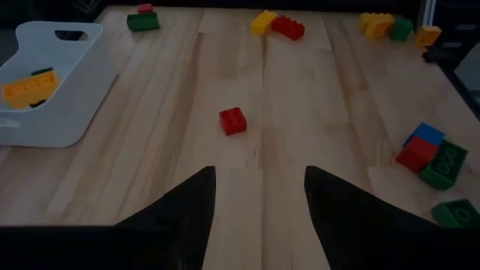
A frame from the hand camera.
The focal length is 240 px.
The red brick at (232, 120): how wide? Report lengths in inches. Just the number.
1.4

